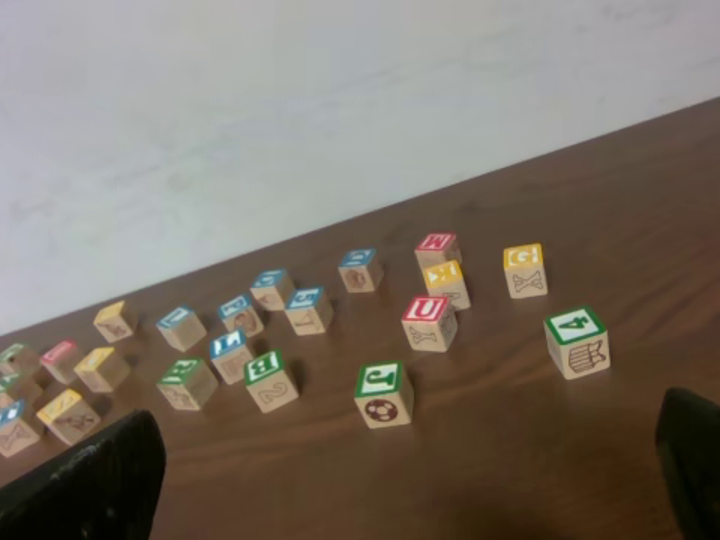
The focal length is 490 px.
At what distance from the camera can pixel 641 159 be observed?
1.657 ft

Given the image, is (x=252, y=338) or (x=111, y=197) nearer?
(x=252, y=338)

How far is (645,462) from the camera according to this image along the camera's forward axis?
0.240 m

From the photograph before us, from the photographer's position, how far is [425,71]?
1.804ft

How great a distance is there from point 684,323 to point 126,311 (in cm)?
54.3

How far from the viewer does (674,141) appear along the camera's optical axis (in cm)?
51.1

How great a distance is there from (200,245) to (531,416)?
48.6 centimetres

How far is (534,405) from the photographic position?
0.294 meters

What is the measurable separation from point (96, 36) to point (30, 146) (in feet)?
0.498

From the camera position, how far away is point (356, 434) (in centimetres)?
32.8

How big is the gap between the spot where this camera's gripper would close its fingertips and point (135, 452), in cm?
4.7

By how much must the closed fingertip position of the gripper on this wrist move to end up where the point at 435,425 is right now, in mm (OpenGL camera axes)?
(42, -65, -215)

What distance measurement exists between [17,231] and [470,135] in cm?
56.9

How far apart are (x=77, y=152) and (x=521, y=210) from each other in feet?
1.663

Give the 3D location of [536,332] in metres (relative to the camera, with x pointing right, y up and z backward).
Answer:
(0.129, -0.045, -0.345)

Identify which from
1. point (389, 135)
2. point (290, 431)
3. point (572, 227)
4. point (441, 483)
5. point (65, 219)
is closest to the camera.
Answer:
point (441, 483)

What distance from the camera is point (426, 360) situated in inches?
14.25

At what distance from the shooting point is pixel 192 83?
0.551 m

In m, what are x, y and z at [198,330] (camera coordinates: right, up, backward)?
(-0.159, -0.060, -0.498)

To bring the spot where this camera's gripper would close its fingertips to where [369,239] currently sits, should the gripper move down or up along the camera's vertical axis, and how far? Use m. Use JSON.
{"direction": "up", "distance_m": 0.070}

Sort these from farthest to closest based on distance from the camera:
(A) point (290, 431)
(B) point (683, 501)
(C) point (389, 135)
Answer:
(C) point (389, 135) → (A) point (290, 431) → (B) point (683, 501)

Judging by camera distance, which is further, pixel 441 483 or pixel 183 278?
pixel 183 278

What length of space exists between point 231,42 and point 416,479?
1.560 feet

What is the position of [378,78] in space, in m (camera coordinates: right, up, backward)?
(0.022, 0.218, -0.552)

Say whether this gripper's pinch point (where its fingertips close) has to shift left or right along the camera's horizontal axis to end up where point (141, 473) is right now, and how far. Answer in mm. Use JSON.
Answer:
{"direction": "left", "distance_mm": 46}

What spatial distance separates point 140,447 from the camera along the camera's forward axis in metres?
0.090

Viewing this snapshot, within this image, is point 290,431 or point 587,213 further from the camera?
point 587,213
